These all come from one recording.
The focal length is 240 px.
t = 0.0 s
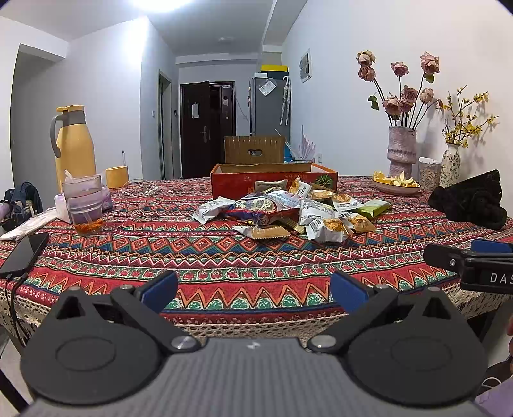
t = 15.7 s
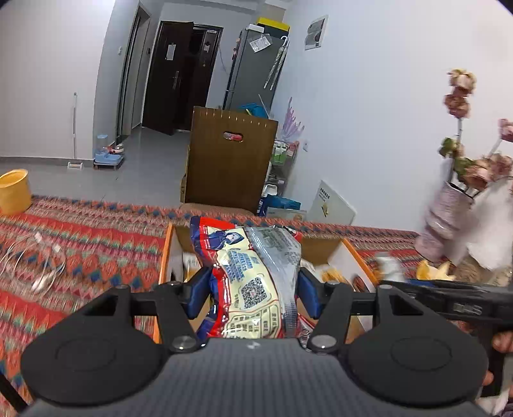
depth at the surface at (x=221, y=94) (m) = 4.022
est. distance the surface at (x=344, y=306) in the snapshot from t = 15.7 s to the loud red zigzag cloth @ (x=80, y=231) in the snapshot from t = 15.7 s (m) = 0.470
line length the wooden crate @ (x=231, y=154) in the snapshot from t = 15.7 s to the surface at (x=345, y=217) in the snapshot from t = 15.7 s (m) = 0.697
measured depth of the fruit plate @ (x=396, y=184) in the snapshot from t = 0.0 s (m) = 0.653
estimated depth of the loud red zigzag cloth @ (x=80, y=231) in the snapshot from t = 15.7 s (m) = 0.372
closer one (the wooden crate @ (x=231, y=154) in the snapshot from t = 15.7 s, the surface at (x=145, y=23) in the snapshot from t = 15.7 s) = wooden crate @ (x=231, y=154) in the snapshot from t = 15.7 s
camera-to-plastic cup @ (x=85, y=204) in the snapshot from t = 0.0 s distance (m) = 0.367
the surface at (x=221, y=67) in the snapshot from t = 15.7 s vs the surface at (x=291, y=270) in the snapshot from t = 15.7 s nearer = surface at (x=291, y=270) in the snapshot from t = 15.7 s
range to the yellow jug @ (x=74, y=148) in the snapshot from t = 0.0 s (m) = 0.527
